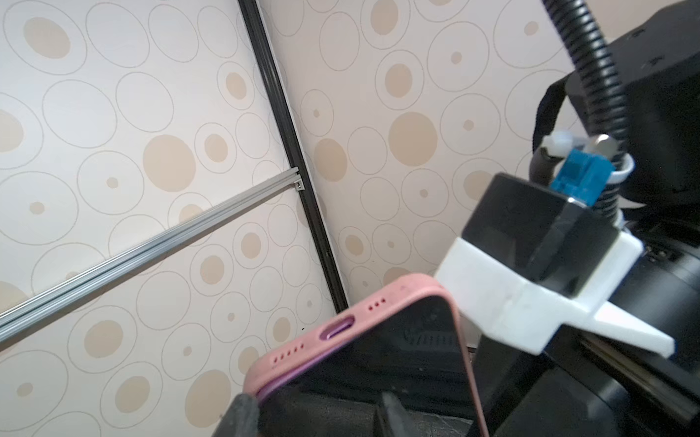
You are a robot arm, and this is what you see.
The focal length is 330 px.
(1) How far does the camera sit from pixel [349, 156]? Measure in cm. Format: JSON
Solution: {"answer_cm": 80.8}
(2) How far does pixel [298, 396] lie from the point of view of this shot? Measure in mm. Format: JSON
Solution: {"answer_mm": 102}
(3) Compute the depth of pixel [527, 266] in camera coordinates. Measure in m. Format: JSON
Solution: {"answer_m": 0.101}
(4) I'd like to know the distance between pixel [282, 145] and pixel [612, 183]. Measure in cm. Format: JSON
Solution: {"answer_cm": 81.3}
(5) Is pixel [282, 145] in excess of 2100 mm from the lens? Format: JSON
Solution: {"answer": false}
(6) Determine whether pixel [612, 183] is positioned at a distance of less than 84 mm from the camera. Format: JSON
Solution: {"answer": false}
